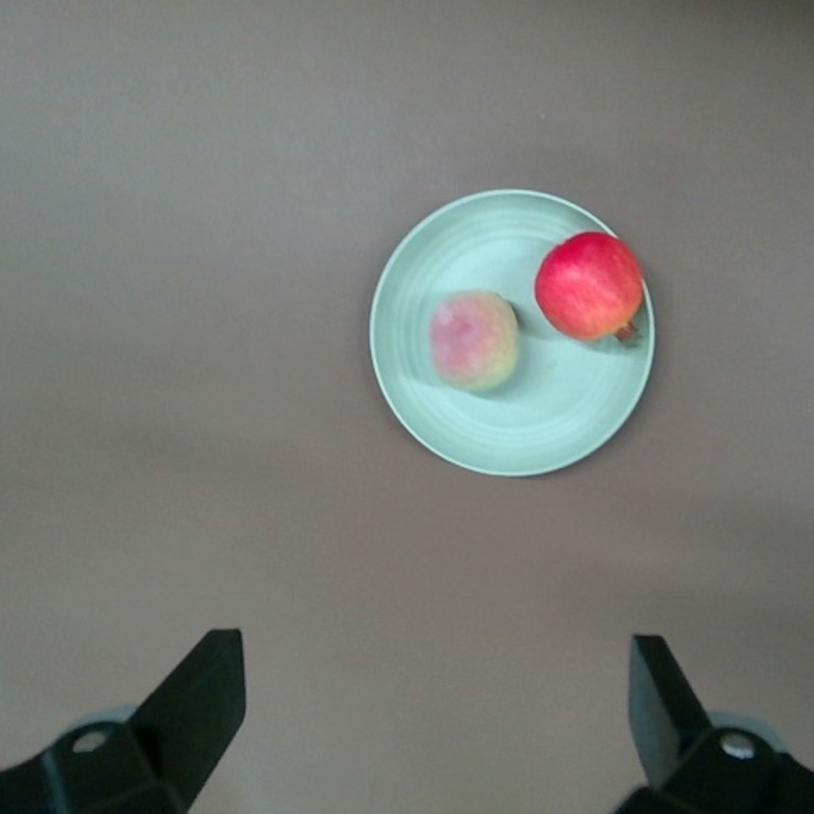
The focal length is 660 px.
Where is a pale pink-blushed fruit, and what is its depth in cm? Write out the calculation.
Location: (472, 326)
Edges: (473, 292), (473, 390)
Span in the image = 390 − 292 = 98 px
Physical span ≈ 7.4 cm
Depth = focal length × physical span ÷ span in the image = 660 × 7.4 ÷ 98 = 49.8 cm
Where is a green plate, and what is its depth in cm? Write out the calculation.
Location: (570, 394)
Edges: (438, 211), (581, 457)
Span in the image = √((581 − 438)² + (457 − 211)²) = 285 px
Physical span ≈ 22.7 cm
Depth = focal length × physical span ÷ span in the image = 660 × 22.7 ÷ 285 = 52.6 cm
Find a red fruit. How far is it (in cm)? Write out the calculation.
Location: (589, 284)
Edges: (589, 233), (589, 340)
Span in the image = 340 − 233 = 107 px
Physical span ≈ 7.6 cm
Depth = focal length × physical span ÷ span in the image = 660 × 7.6 ÷ 107 = 46.9 cm
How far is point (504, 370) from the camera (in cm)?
50.5
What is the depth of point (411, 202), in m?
0.544
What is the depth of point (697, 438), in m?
0.533
